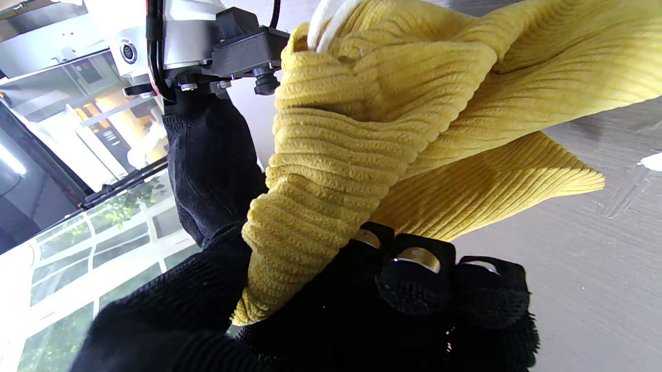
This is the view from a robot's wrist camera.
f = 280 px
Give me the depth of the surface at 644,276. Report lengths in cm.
approx. 20.5 cm

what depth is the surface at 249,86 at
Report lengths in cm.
approx. 69.3 cm

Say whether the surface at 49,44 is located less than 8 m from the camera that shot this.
yes

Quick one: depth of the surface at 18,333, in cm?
approx. 63.4 cm

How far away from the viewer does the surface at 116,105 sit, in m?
approx. 2.294 m

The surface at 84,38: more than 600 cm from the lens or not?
no

